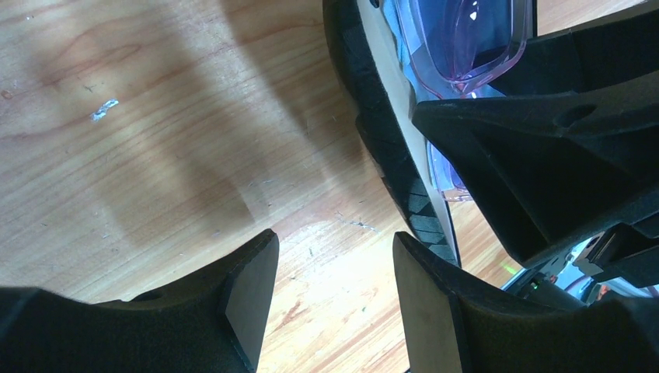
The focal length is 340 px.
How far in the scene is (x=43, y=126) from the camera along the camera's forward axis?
0.10 metres

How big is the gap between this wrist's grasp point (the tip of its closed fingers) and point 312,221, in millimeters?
31

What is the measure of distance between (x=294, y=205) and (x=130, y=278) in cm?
7.6

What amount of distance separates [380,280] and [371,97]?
17.0cm

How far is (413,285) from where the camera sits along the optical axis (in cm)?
10.8

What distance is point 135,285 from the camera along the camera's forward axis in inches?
5.46

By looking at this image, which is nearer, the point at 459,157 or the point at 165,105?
the point at 165,105

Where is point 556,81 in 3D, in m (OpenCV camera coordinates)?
(0.093, -0.046, 0.139)

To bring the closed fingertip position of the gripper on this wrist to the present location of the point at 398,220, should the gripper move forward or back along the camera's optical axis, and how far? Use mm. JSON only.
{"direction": "forward", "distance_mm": 71}

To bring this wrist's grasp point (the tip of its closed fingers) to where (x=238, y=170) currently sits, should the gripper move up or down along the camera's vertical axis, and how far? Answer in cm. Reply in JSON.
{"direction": "up", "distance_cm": 2.7}

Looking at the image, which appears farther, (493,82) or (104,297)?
(493,82)

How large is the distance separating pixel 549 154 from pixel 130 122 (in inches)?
5.37

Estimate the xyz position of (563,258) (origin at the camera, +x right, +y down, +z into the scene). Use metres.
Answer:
(0.318, 0.095, 0.464)

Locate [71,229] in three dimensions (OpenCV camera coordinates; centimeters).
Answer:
(-9.2, 1.4, 11.6)

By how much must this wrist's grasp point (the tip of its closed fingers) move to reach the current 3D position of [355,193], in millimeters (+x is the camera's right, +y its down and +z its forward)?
(12, -16, 37)

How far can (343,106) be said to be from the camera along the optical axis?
0.15 m

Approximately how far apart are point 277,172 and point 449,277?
0.09m

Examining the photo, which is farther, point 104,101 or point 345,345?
point 345,345

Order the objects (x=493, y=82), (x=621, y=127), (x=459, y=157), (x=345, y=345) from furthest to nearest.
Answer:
(x=345, y=345)
(x=493, y=82)
(x=459, y=157)
(x=621, y=127)

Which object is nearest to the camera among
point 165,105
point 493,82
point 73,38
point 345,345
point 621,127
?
point 621,127

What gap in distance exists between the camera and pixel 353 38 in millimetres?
95

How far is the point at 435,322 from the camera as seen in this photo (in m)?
0.08

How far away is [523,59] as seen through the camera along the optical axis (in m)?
0.14

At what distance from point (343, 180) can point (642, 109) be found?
0.12 m

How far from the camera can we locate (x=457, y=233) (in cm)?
27.3

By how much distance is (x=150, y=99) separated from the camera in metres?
0.11

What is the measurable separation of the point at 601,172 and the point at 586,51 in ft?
0.20
